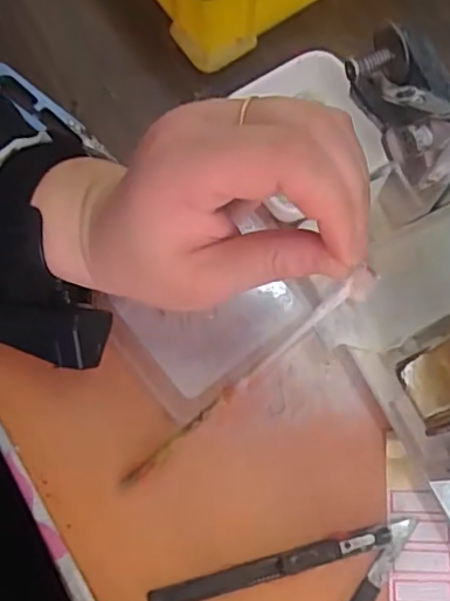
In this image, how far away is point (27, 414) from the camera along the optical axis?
0.352m

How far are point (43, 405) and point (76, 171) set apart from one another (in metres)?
0.132

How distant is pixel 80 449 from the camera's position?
34.3 centimetres

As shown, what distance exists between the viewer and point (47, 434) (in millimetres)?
348

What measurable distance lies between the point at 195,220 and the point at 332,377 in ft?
0.519

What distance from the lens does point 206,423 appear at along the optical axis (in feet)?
1.125

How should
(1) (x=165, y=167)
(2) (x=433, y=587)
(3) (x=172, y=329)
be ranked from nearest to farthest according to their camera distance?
1. (1) (x=165, y=167)
2. (2) (x=433, y=587)
3. (3) (x=172, y=329)

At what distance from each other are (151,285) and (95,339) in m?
0.079

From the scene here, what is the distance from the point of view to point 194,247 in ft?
0.801

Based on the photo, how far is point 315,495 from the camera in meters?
0.335

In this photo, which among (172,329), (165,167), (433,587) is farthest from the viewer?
(172,329)

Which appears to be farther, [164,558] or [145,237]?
[164,558]

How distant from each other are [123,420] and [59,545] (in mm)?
73

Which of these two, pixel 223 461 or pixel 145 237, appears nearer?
pixel 145 237

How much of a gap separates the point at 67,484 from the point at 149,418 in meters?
0.055

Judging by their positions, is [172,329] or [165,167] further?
[172,329]

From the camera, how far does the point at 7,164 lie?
11.68 inches

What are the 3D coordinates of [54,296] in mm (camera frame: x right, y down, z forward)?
(-83, -2, 318)

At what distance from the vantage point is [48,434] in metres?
0.348

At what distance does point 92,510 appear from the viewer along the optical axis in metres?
0.336

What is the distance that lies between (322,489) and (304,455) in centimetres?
2.0

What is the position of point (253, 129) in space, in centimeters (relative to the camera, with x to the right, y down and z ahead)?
(0.9, -5.6, 21.9)

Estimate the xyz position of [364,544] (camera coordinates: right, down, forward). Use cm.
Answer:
(7.2, 12.6, 32.9)
